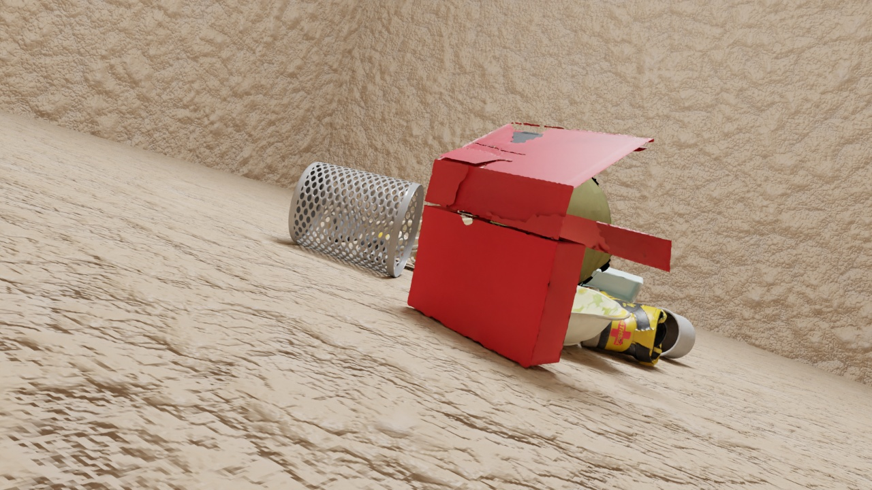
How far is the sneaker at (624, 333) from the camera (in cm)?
98.6
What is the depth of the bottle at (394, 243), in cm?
131.4
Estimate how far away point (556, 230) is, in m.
0.63
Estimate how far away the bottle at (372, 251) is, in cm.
114.7
